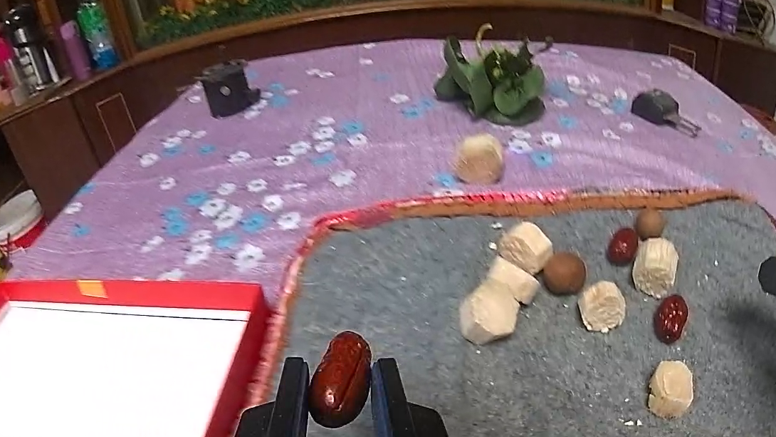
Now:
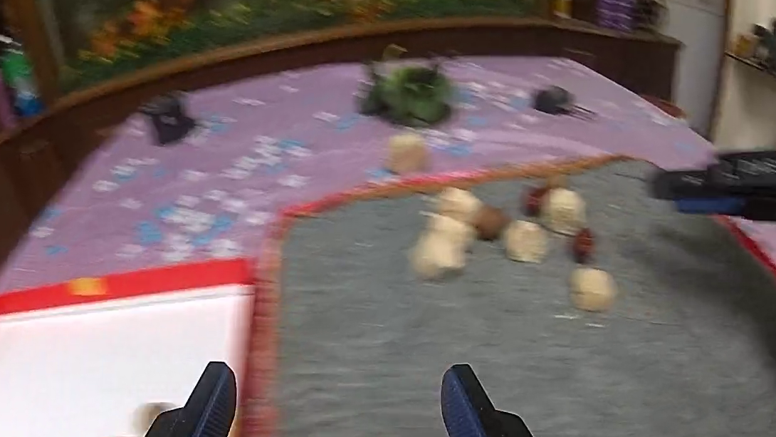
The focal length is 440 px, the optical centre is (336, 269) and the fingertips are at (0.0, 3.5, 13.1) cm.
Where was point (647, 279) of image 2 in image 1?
[736, 375]
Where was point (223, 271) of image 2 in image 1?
[227, 294]
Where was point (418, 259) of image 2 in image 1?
[462, 312]
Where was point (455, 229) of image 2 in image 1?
[514, 278]
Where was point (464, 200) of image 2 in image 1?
[532, 238]
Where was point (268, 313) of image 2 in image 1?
[270, 357]
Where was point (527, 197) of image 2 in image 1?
[610, 240]
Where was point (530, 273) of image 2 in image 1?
[597, 349]
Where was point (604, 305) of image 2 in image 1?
[677, 410]
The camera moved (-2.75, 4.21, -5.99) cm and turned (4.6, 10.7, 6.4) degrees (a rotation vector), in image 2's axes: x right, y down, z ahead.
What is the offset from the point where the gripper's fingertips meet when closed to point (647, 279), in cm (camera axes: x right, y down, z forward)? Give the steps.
In image 1: (736, 375)
Lens distortion: too large to triangulate
Depth ≈ 25.2 cm
Right of the camera ≈ 21.8 cm
Down from the camera ≈ 0.7 cm
From the fingertips = (right, down, depth) - fingertips = (21.8, 0.7, 25.2) - (0.0, 3.5, 13.1) = (21.8, -2.8, 12.1) cm
Between the fingers? no
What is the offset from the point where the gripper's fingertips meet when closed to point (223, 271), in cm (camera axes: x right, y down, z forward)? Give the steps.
In image 1: (227, 294)
Lens distortion: small
With the camera's turn undone = (227, 294) rotated by (-4.6, -10.7, -6.4) degrees = (139, 350)
Parallax in x = 139 - 223 = -84 px
Pixels from centre = 139 - 336 = -197 px
Depth = (focal length * move right - pixels from centre * move ahead) / parallax = (440 * (-2.75) - (-197) * (-5.99)) / (-84) = (-1210 - 1180.03) / (-84) = -2390.03 / (-84) = 28.5 cm
Right of the camera ≈ -7.5 cm
Down from the camera ≈ 0.1 cm
From the fingertips = (right, down, depth) - fingertips = (-7.5, 0.1, 28.5) - (0.0, 3.5, 13.1) = (-7.5, -3.4, 15.4) cm
Between the fingers? no
